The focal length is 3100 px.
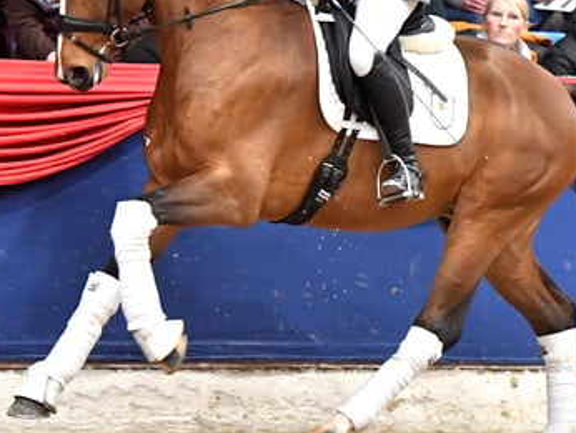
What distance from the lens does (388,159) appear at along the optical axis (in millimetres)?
10626

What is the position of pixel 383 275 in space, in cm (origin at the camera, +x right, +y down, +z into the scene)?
(38, 24, 1241)

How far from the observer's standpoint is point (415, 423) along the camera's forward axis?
12.4m

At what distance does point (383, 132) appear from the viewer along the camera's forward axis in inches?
417

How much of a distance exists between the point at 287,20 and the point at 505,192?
1084mm

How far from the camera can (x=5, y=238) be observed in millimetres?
11731

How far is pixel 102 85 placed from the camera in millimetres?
11854

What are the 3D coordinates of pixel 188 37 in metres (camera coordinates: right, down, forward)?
(-0.33, -0.60, 10.40)

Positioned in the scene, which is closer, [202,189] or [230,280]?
[202,189]

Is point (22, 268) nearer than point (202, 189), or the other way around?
point (202, 189)

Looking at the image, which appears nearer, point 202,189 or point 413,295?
point 202,189

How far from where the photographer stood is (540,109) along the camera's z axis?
11.3 m

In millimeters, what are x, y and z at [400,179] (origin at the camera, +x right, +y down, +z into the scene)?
(381, -127, 10527)

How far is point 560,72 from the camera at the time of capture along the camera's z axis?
1369cm

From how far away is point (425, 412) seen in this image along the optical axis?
40.7ft

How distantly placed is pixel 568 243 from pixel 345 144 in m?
2.27

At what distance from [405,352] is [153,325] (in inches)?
53.7

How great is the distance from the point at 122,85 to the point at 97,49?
1901mm

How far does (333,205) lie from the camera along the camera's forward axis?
10.8 meters

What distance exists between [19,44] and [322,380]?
2141mm

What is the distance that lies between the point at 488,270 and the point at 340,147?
110 cm
